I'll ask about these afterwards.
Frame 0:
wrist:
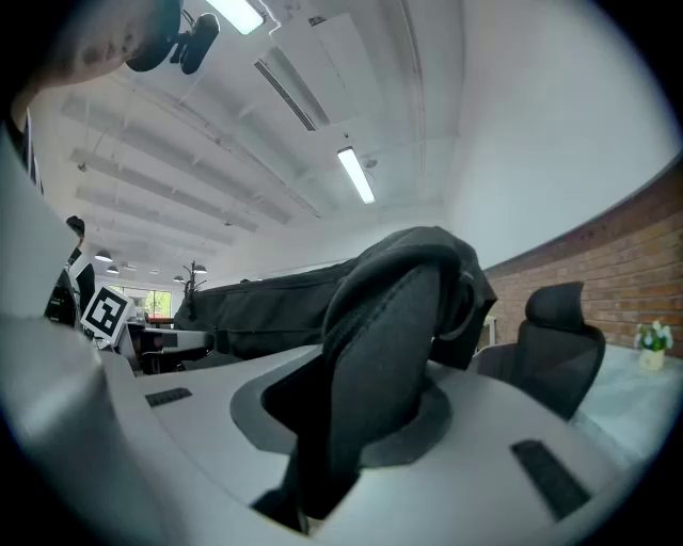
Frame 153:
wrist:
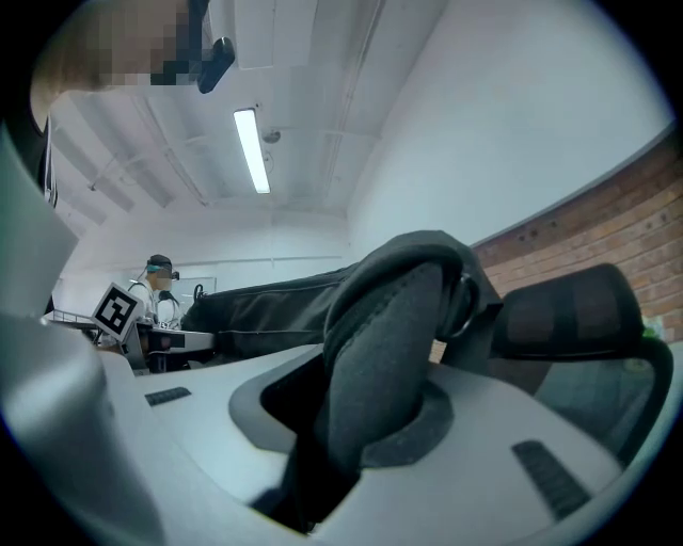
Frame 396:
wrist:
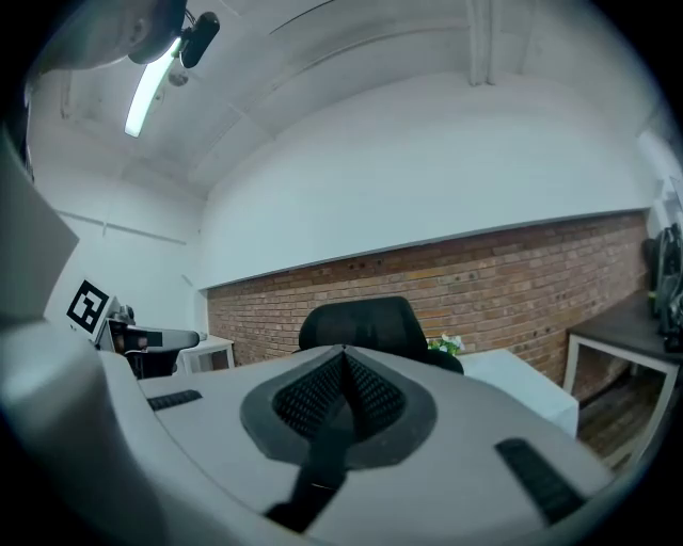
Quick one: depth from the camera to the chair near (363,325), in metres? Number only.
0.41
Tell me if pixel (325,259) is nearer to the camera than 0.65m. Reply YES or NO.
NO.
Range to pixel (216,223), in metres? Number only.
1.74
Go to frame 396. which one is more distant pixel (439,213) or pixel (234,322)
pixel (234,322)
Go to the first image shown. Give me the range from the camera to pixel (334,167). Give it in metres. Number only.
2.34
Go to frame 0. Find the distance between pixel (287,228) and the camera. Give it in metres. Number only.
4.14
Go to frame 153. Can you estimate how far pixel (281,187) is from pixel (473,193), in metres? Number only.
2.57
